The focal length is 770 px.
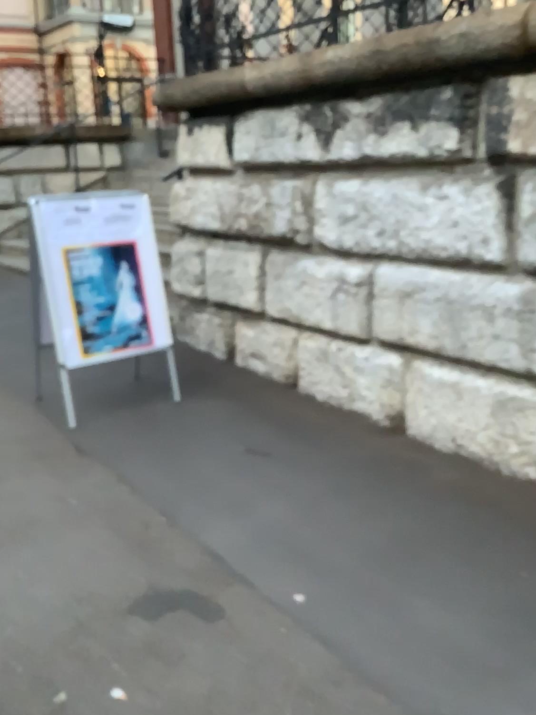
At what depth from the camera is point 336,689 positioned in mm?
2118

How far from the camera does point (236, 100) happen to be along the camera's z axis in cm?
459

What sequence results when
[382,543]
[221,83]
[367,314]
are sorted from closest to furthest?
[382,543] < [367,314] < [221,83]

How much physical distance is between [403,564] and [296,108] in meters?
2.64

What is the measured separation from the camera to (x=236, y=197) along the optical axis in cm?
483

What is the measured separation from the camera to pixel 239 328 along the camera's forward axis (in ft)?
16.0

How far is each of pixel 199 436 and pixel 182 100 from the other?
2299 millimetres

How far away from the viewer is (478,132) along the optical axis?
3239 mm

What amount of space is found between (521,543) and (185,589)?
119cm

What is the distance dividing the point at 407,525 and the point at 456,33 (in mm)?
1975

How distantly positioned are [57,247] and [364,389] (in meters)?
1.76

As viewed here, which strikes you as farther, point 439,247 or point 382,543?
point 439,247

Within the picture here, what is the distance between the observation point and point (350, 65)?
11.9 feet

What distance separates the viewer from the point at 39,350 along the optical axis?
4.38 m

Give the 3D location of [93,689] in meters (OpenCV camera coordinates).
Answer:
(-0.47, 0.89, 2.15)

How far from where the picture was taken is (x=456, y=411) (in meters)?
3.49

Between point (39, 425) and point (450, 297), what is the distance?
218cm

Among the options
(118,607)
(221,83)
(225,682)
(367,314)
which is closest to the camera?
(225,682)

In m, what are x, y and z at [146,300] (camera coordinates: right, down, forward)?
(-0.67, -0.31, 4.26)

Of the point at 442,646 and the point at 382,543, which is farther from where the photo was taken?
the point at 382,543

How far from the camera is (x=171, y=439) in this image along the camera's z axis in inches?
150

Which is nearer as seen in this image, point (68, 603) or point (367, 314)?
point (68, 603)

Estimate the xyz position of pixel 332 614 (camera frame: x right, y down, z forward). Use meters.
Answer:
(0.20, 0.79, 2.42)
